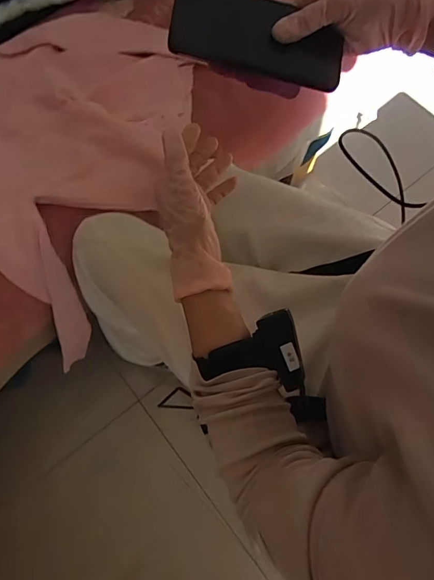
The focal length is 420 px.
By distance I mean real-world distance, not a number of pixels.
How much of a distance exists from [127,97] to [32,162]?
0.199 metres

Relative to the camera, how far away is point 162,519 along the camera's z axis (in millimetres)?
875

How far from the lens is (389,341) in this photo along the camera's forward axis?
201 millimetres

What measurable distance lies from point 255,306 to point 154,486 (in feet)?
1.954

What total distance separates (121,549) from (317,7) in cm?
93.7

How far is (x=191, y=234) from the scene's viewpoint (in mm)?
370

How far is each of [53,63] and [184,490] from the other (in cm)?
88.8

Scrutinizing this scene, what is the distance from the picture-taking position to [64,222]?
0.659 metres

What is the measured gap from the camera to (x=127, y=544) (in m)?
0.838

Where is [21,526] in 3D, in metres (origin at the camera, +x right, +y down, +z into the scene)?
(-0.391, 0.472, 0.825)

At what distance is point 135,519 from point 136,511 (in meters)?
0.017

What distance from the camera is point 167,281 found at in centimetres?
55.2

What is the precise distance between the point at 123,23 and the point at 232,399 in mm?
766

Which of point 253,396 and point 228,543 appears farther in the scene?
point 228,543

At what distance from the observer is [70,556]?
81.2 cm

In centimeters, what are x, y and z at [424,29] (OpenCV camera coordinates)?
(18.8, -23.5, 38.5)

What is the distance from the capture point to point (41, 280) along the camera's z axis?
2.235ft

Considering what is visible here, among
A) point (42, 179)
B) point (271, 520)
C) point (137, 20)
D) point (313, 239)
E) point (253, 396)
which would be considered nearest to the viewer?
point (271, 520)

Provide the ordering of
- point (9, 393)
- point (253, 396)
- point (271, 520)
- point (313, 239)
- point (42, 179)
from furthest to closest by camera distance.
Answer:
point (9, 393) → point (42, 179) → point (313, 239) → point (253, 396) → point (271, 520)

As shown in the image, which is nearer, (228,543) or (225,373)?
(225,373)

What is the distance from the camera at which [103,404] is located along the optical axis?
0.981 m

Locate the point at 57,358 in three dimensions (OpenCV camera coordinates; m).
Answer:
(-0.364, 0.158, 0.944)

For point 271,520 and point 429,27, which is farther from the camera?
point 429,27
